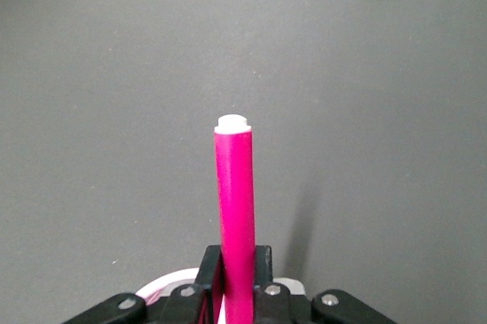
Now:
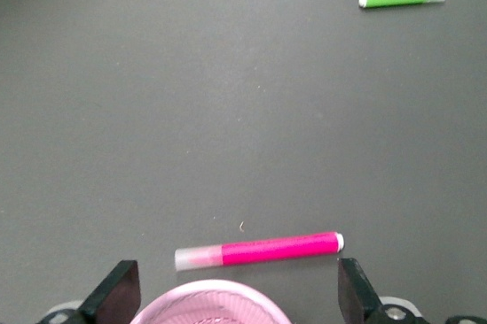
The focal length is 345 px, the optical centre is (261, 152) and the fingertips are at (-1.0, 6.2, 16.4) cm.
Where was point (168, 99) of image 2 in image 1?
[161, 85]
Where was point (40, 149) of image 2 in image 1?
[31, 136]
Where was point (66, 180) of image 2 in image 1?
[58, 167]
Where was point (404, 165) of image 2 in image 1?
[401, 151]
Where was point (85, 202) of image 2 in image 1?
[78, 189]
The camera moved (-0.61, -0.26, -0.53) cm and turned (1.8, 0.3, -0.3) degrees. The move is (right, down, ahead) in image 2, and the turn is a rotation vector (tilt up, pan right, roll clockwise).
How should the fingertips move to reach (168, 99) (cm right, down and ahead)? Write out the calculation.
Match in image 1: (161, 85)
Lens distortion: small
Corrected for the turn = (161, 85) rotated by (-1.8, -0.3, 0.3) degrees = (160, 96)
Shift in x = 160 - 168 = -8 px, too small to triangulate
Estimated depth ≈ 35.3 cm
Right of the camera = (x - centre x) * depth / focal length = (168 - 261) * 35.3 / 345 = -9.5 cm
Down from the camera = (y - centre y) * depth / focal length = (99 - 152) * 35.3 / 345 = -5.4 cm
Offset = (right, down, depth) - fingertips = (-9.5, -5.4, 35.3) - (-1.0, 6.2, 16.4) = (-8.5, -11.6, 18.9) cm
Would closing now pinch that exact spot? no
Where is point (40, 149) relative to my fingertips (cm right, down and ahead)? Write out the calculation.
Match in image 1: (31, 136)
Lens distortion: small
Corrected for the turn = (31, 136) rotated by (-1.8, -0.3, 0.3) degrees = (29, 146)
Shift in x = 29 - 40 = -11 px
Pixels from centre = 29 - 261 = -232 px
Depth = (focal length * move right - pixels from centre * move ahead) / shift = (345 * (-0.61) - (-232) * (-0.53)) / (-11) = (-210.45 - 122.96) / (-11) = -333.41 / (-11) = 30.3 cm
Right of the camera ≈ -19.7 cm
Down from the camera ≈ -0.3 cm
Offset = (right, down, depth) - fingertips = (-19.7, -0.3, 30.3) - (-1.0, 6.2, 16.4) = (-18.7, -6.5, 13.9) cm
Would closing now pinch that exact spot? no
